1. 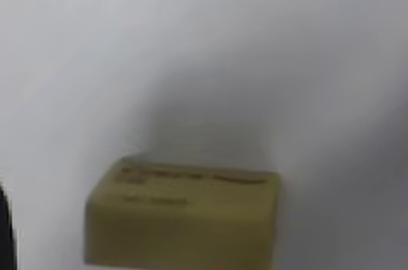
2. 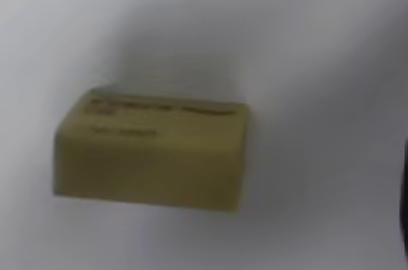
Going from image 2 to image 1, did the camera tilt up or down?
up
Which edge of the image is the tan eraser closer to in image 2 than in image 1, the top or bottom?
top
